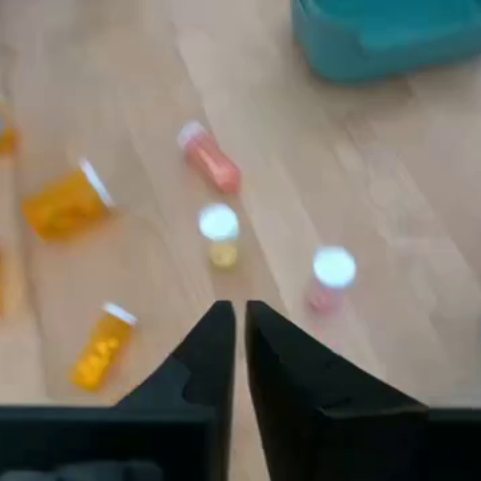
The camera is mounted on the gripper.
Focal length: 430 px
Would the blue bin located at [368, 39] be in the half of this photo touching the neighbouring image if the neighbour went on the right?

Yes

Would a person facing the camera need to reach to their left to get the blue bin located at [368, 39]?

Yes

